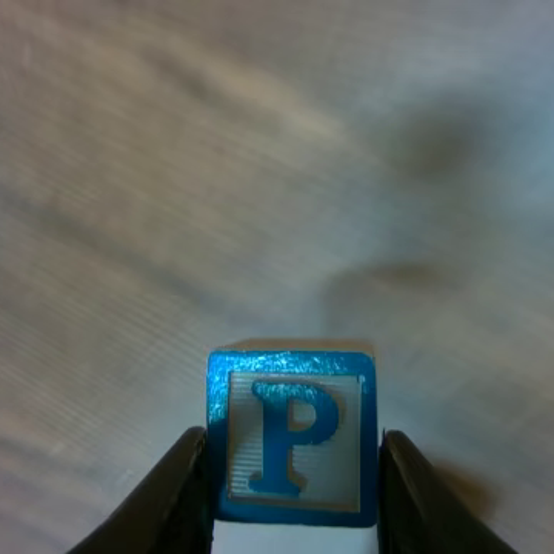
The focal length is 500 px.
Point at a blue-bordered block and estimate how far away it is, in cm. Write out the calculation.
Position in the image: (293, 397)
Edge pixels: (292, 351), (292, 522)
Size in the image = 522 - 351 = 171 px
Actual size: about 3.0 cm
Distance = focal length * actual size / size in the image = 500 * 3.0 / 171 = 8.8 cm
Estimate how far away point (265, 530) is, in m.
0.185
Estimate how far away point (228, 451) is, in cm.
9.0
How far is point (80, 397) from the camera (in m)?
0.198
